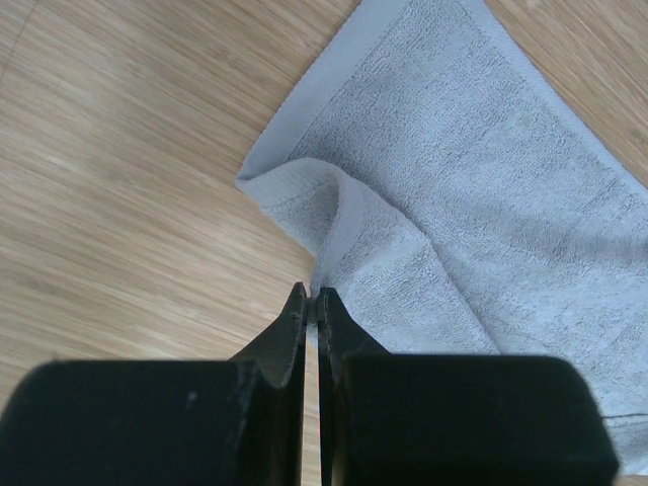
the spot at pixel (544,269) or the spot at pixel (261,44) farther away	The spot at pixel (544,269)
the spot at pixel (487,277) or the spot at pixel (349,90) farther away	The spot at pixel (487,277)
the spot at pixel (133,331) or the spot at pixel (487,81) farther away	The spot at pixel (133,331)
